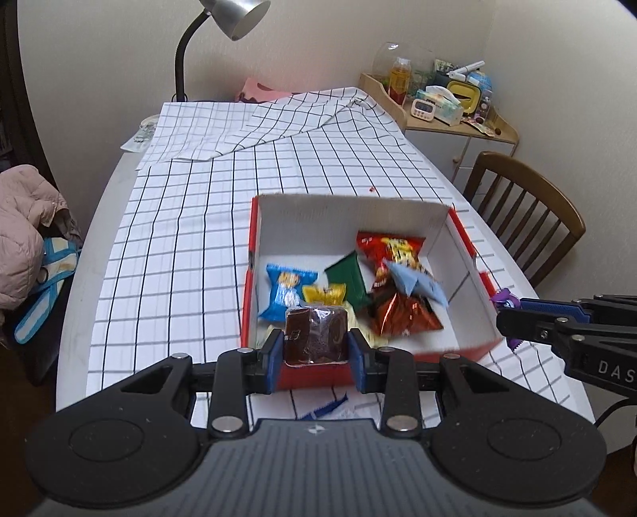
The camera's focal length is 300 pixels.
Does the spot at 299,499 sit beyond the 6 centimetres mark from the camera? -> No.
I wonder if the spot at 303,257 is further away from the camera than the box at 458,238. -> Yes.
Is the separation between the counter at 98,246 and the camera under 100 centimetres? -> Yes.
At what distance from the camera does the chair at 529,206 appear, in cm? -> Somewhere near 85.2 centimetres.
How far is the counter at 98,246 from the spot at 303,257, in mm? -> Approximately 362 millimetres.
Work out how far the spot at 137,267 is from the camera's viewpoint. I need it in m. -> 0.404 metres, roughly.
